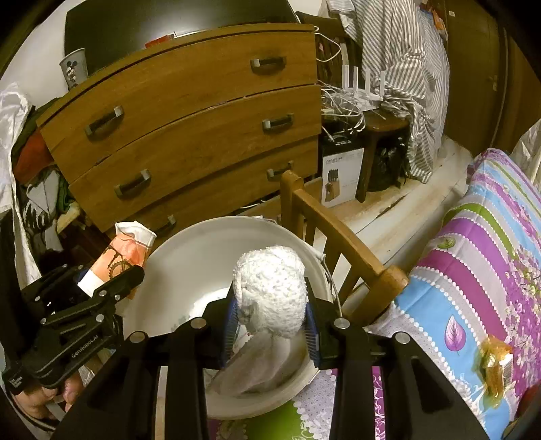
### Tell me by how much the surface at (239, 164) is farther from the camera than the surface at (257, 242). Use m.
0.306 m

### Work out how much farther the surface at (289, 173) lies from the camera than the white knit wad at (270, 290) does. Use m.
0.226 m

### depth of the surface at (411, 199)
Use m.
0.959 m

